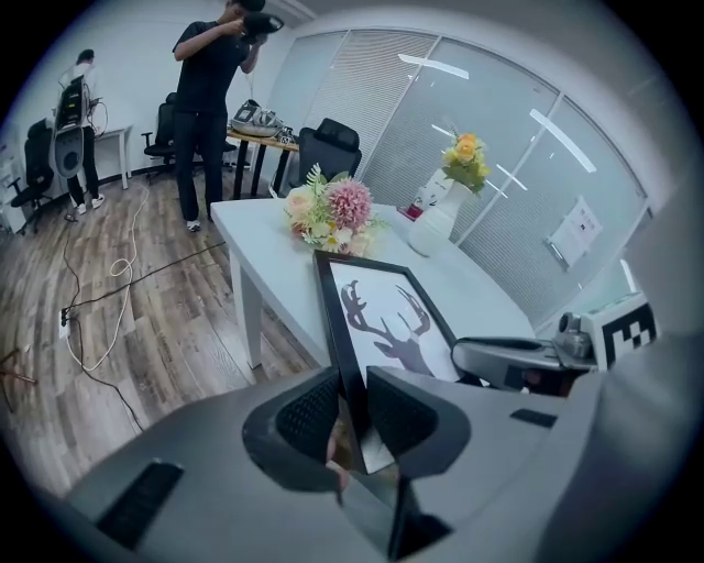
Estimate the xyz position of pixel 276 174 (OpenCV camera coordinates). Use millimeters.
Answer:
(-763, -1134, 1470)

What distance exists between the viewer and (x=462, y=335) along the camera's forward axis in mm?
252

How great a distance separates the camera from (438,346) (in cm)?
15.7

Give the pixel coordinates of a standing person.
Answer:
(209, 100)

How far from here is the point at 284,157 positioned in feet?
4.43

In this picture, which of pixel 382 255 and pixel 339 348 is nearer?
pixel 339 348

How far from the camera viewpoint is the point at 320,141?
95.0 cm

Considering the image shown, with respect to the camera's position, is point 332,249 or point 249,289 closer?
point 332,249

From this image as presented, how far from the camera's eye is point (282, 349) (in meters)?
0.81

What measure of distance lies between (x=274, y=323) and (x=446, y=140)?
1764 mm

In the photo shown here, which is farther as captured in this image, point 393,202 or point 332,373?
point 393,202

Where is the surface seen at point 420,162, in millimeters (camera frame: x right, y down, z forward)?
(569, -969, 1101)

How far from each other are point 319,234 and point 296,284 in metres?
0.07

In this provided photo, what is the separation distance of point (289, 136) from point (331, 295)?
164.7cm

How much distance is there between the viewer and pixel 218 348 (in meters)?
0.68

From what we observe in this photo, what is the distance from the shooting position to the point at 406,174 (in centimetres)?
120.1

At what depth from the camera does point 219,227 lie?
195mm

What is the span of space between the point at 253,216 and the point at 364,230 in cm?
17.2
